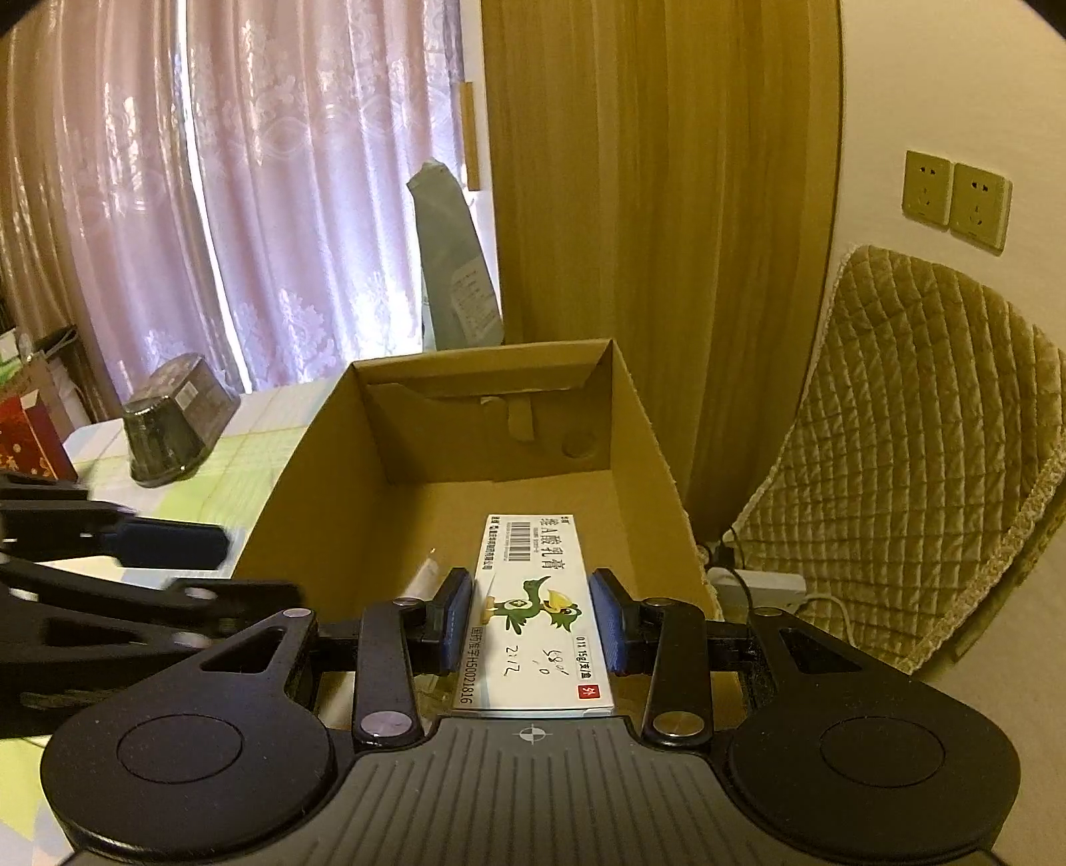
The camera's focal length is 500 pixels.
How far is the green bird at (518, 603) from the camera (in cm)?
13.4
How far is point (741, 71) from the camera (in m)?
0.446
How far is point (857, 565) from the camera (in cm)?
53.4
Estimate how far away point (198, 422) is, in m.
0.502
